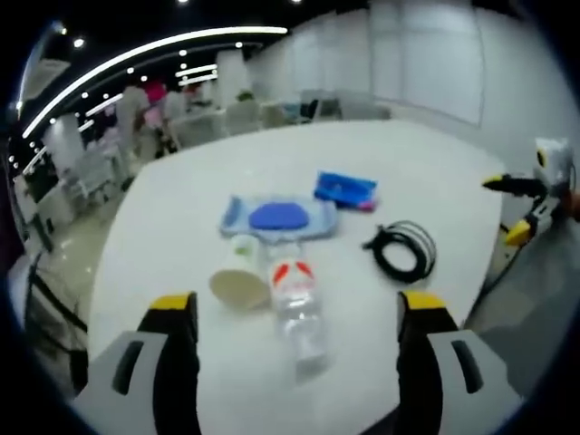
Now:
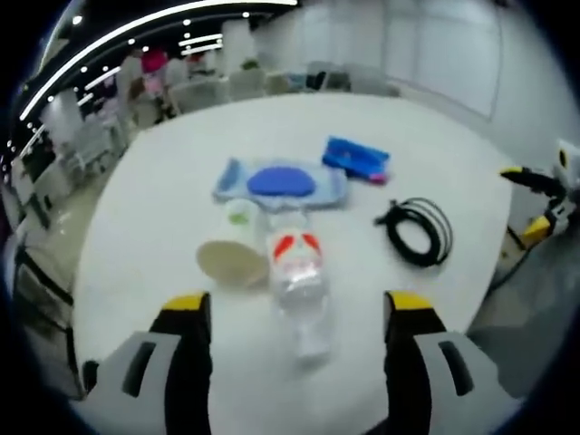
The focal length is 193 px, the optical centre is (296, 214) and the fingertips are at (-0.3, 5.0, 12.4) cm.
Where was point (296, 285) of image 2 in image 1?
[293, 304]
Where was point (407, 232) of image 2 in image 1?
[393, 253]
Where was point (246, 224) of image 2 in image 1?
[250, 255]
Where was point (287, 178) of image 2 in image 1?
[284, 212]
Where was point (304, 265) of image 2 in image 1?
[299, 286]
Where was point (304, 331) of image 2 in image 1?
[303, 343]
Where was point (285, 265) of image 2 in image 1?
[283, 287]
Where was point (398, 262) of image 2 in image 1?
[385, 280]
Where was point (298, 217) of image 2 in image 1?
[293, 248]
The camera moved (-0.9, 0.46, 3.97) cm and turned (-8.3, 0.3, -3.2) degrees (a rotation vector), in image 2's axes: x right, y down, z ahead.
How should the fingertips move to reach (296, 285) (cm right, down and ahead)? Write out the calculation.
In image 1: (293, 304)
Lens distortion: too large to triangulate
Depth ≈ 15.4 cm
Right of the camera ≈ 0.0 cm
Down from the camera ≈ 6.0 cm
From the fingertips = (right, down, depth) - fingertips = (0.0, 6.0, 15.4) - (-0.3, 5.0, 12.4) = (0.3, 1.0, 3.0) cm
Between the fingers? no
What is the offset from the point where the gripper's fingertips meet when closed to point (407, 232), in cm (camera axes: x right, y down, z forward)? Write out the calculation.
In image 1: (393, 253)
Lens distortion: too large to triangulate
Depth ≈ 25.6 cm
Right of the camera ≈ 16.8 cm
Down from the camera ≈ 2.8 cm
From the fingertips = (right, down, depth) - fingertips = (16.8, 2.8, 25.6) - (-0.3, 5.0, 12.4) = (17.1, -2.2, 13.2) cm
Between the fingers? no
